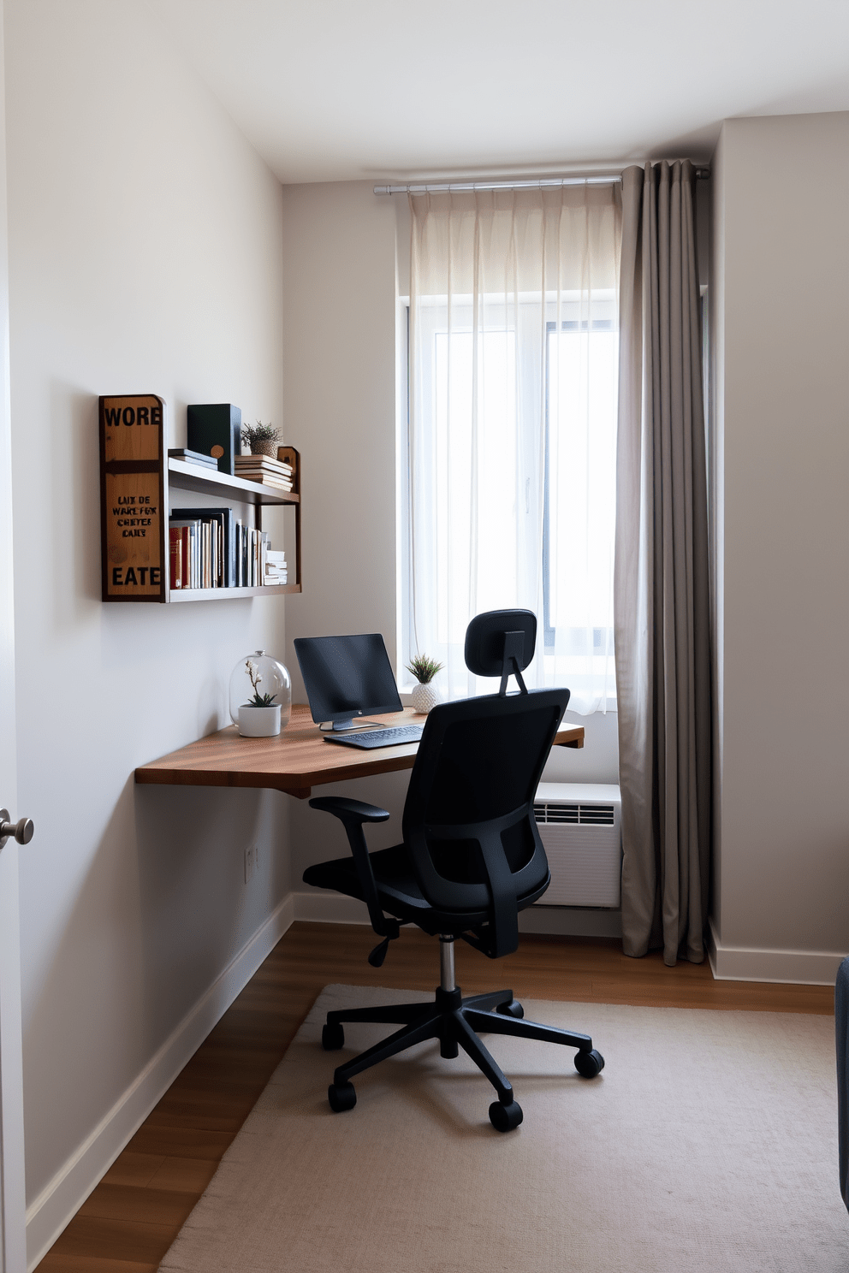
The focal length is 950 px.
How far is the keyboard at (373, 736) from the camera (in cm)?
277.7
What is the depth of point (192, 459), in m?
2.36
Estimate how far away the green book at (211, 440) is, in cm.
264.6
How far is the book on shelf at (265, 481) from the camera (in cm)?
291.6
